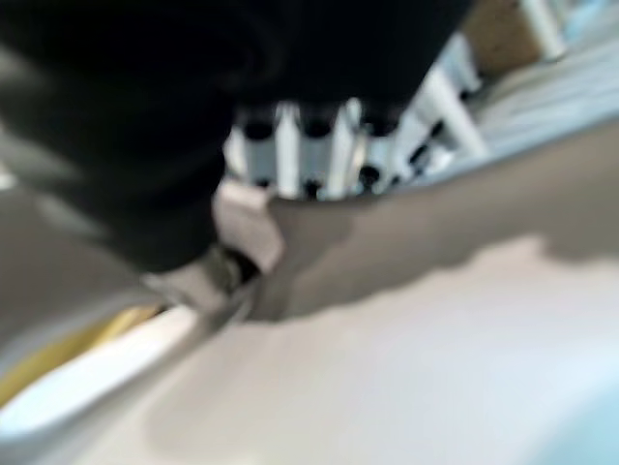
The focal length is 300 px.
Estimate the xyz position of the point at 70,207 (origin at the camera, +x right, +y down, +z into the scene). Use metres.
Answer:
(-0.049, -0.009, 0.066)

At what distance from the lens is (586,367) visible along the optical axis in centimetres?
7.5

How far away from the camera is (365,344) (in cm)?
9.8

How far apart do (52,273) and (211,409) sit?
0.075 m

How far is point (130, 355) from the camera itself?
4.56 inches

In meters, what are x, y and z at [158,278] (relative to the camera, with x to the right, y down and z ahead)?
(-0.041, 0.009, 0.092)

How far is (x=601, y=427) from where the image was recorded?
6.7 cm

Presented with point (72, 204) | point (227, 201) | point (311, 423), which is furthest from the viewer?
point (227, 201)

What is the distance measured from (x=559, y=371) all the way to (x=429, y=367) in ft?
0.099

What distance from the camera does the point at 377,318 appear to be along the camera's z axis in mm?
102

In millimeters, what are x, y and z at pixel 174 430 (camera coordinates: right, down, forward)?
(-39, 59, 99)

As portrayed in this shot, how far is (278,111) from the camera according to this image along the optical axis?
0.099 metres

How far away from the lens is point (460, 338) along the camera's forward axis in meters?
0.089

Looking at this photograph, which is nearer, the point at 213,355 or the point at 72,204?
the point at 72,204

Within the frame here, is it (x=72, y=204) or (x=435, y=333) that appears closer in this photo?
(x=72, y=204)

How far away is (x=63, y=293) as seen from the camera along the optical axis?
0.372 feet

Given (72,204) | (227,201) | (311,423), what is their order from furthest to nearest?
(227,201), (311,423), (72,204)

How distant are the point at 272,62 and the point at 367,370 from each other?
0.280 feet

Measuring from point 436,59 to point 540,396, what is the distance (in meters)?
0.089

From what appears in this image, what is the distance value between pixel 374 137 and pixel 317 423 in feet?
0.307

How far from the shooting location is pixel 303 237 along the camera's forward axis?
11.7 centimetres

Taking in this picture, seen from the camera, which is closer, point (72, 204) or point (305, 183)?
point (72, 204)

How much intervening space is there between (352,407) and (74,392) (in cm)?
9.9
